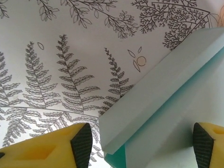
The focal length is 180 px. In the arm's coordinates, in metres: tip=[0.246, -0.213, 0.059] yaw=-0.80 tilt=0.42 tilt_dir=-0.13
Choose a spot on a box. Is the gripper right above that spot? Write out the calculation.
Box: at (183, 106)
Spot straight below the gripper: (137, 125)
Gap right in the picture ≈ 0.024 m
Gap up in the picture ≈ 0.010 m
Picture right, in the arm's axes = (cos(yaw), sin(yaw)) = (cos(-0.80), sin(-0.80)) = (0.697, -0.717)
Picture up, in the arm's axes = (-sin(yaw), cos(yaw)) = (0.717, 0.697)
Move = gap right * picture right + gap up * picture up = 0.024 * (0.697, -0.717) + 0.010 * (0.717, 0.697) = (0.024, -0.010) m
New position = tip + move = (0.246, -0.213) + (0.024, -0.010) = (0.270, -0.223) m
Length of the move = sqrt(0.024^2 + (-0.010)^2) = 0.026 m
Lined up (within 0.02 m)? 0.026 >= 0.02, so no
